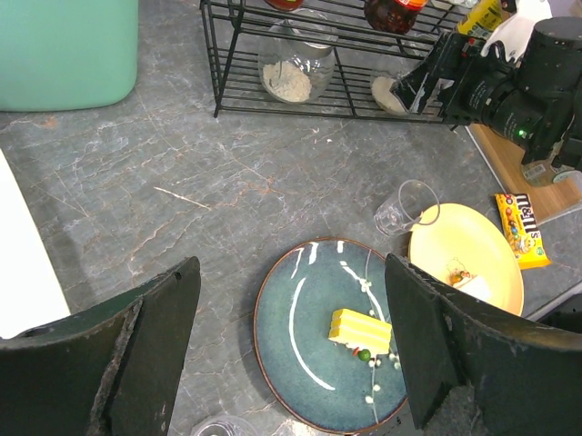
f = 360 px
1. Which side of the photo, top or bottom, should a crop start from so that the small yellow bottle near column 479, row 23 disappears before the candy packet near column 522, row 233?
top
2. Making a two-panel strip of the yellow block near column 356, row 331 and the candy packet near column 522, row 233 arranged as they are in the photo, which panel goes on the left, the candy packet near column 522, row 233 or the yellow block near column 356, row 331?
the yellow block
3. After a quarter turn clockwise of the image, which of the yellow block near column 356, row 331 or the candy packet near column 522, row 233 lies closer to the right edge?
the candy packet
